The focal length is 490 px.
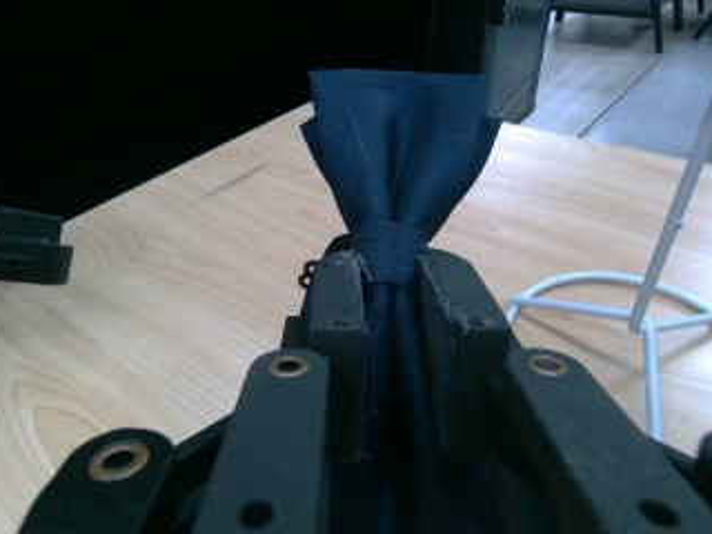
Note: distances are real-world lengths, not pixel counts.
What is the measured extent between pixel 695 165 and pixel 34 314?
37.1 centimetres

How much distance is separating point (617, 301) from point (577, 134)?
1.880m

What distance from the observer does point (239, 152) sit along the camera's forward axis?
486 mm

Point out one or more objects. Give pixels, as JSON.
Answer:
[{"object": "navy bow tie", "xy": [397, 143]}]

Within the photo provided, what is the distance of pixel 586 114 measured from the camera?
2083 millimetres

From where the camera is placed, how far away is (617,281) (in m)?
0.300

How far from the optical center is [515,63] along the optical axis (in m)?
1.642

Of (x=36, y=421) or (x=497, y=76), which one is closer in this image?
(x=36, y=421)

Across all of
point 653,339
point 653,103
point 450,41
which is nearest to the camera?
point 653,339

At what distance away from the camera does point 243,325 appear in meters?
0.294

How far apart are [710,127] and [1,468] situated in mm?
336

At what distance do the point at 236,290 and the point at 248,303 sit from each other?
16 millimetres

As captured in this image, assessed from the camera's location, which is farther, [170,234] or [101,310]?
[170,234]

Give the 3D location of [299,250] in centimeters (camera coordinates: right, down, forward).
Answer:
(-4.1, -1.2, 35.1)

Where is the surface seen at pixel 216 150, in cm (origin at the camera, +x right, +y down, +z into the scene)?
(-14.3, -12.0, 49.3)

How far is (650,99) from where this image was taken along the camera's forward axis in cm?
215.7

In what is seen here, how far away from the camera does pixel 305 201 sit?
0.404m

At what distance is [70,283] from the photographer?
0.337 metres
